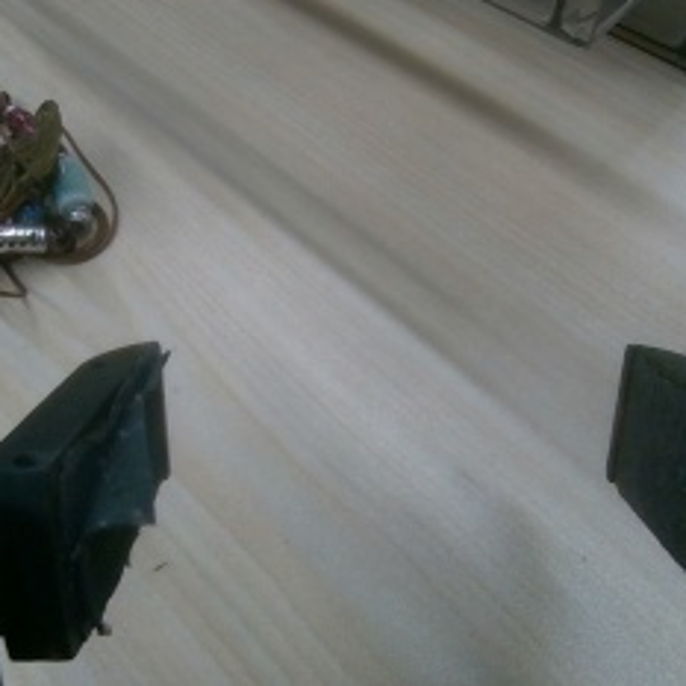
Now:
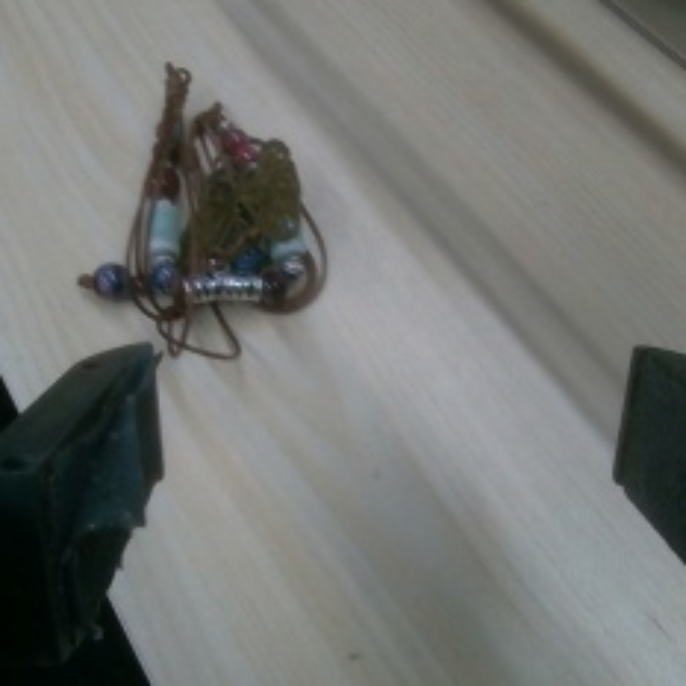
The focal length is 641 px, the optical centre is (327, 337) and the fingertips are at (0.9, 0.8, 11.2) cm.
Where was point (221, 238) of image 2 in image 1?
[1, 197]
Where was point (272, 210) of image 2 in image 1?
[45, 161]
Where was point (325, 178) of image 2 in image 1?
[114, 143]
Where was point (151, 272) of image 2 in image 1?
out of view
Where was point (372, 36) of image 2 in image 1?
[156, 26]
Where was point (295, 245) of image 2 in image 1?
[80, 196]
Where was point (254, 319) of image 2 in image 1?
[45, 271]
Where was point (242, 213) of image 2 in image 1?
[18, 169]
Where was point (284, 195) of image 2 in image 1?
[59, 149]
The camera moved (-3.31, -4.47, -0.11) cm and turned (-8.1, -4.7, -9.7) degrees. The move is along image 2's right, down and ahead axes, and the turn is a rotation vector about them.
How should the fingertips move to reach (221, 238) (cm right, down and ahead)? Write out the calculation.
Same point in image 1: (1, 197)
Lens distortion: small
Without the rotation = (1, 197) rotated by (8.1, 4.7, 9.7) degrees = (87, 56)
Parallax in y = 56 − 238 = -182 px
Pixels from centre = 56 − 337 = -281 px
Depth = (focal length × move down − pixels from centre × move ahead) ÷ parallax = (641 × (-4.47) − (-281) × (-0.11)) ÷ (-182) = (-2865.27 − 30.91) ÷ (-182) = -2896.18 ÷ (-182) = 15.9 cm
Right of the camera = (x − centre x) × depth ÷ focal length = (221 − 327) × 15.9 ÷ 641 = -2.6 cm
Down from the camera = (y − centre y) × depth ÷ focal length = (238 − 337) × 15.9 ÷ 641 = -2.5 cm
From the fingertips = (right, down, depth) − fingertips = (-2.6, -2.5, 15.9) − (0.9, 0.8, 11.2) = (-3.5, -3.3, 4.7) cm
Between the fingers? no
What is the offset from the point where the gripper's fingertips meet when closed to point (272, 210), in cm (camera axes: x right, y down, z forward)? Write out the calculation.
Same point in image 1: (45, 161)
Lens distortion: small
Without the rotation = (45, 161) rotated by (8.1, 4.7, 9.7) degrees = (134, 24)
Parallax in y = 24 − 210 = -186 px
Pixels from centre = 24 − 337 = -313 px
Depth = (focal length × move down − pixels from centre × move ahead) ÷ parallax = (641 × (-4.47) − (-313) × (-0.11)) ÷ (-186) = (-2865.27 − 34.43) ÷ (-186) = -2899.7 ÷ (-186) = 15.6 cm
Right of the camera = (x − centre x) × depth ÷ focal length = (272 − 327) × 15.6 ÷ 641 = -1.3 cm
Down from the camera = (y − centre y) × depth ÷ focal length = (210 − 337) × 15.6 ÷ 641 = -3.1 cm
From the fingertips = (right, down, depth) − fingertips = (-1.3, -3.1, 15.6) − (0.9, 0.8, 11.2) = (-2.2, -3.9, 4.4) cm
Between the fingers? no
